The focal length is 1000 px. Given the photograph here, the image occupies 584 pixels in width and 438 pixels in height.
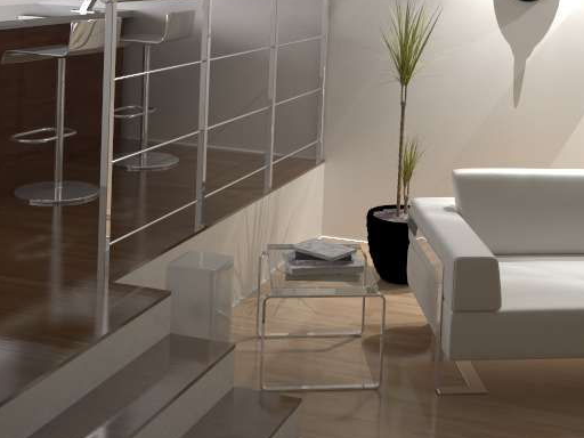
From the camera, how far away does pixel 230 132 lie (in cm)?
601

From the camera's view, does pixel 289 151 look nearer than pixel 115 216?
No

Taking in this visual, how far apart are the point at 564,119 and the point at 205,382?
2.72 metres

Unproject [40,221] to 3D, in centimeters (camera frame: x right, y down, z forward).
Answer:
(-106, 0, 448)

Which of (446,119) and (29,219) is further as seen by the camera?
(446,119)

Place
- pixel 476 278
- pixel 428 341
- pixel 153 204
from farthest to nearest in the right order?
pixel 153 204 → pixel 428 341 → pixel 476 278

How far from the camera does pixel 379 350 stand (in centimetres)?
438

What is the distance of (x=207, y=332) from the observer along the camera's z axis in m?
3.88

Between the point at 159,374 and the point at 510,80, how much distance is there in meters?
2.78

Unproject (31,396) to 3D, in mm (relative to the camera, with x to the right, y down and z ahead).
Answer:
(-703, 465, 2981)

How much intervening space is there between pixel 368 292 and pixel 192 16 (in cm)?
227

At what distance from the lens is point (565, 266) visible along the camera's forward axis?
418cm

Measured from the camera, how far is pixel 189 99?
606 centimetres

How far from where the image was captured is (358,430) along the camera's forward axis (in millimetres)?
3706

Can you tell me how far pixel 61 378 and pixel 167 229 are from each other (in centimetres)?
137

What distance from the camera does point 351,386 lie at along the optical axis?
4.02m

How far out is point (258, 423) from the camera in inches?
134

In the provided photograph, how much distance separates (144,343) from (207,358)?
22 cm

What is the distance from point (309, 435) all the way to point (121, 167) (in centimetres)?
231

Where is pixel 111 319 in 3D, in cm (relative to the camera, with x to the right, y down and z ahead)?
(-57, 31, 341)

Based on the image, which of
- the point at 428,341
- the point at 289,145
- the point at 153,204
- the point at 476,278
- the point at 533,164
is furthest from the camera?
the point at 289,145

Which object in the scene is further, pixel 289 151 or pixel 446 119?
pixel 289 151

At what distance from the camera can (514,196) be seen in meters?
4.32
